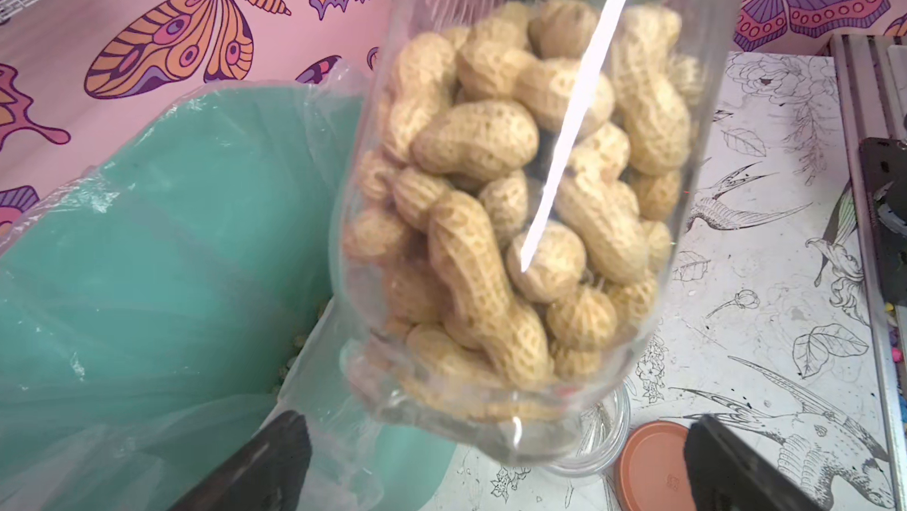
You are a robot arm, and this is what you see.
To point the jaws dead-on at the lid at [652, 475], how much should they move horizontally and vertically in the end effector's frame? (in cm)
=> 12 right, 22 down
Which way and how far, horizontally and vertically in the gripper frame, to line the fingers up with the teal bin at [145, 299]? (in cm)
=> 24 left, 7 down
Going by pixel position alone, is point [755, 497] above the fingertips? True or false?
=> False
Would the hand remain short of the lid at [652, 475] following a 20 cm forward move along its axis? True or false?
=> False
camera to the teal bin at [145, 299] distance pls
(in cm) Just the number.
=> 26
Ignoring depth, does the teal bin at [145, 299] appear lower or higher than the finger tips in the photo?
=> Higher
